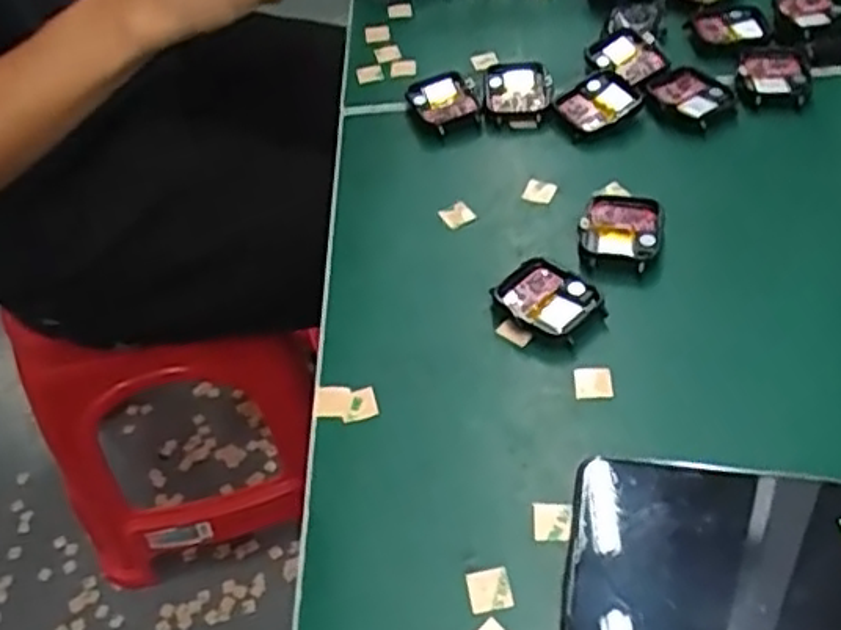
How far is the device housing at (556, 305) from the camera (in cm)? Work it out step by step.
Edges: (513, 271), (605, 317)
Actual size ≈ 4.7 cm
Size in the image = √((605 - 513)² + (317 - 271)²) = 103 px
Focal length ≈ 880 px
Distance from the camera = focal length × actual size / size in the image = 880 × 4.7 / 103 = 40.2 cm
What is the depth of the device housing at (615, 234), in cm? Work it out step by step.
Edges: (577, 232), (663, 232)
Actual size ≈ 4.2 cm
Size in the image = 663 - 577 = 86 px
Distance from the camera = focal length × actual size / size in the image = 880 × 4.2 / 86 = 43.0 cm
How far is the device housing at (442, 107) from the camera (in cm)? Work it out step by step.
Edges: (412, 112), (473, 86)
Actual size ≈ 3.8 cm
Size in the image = √((473 - 412)² + (112 - 86)²) = 66 px
Distance from the camera = focal length × actual size / size in the image = 880 × 3.8 / 66 = 50.7 cm
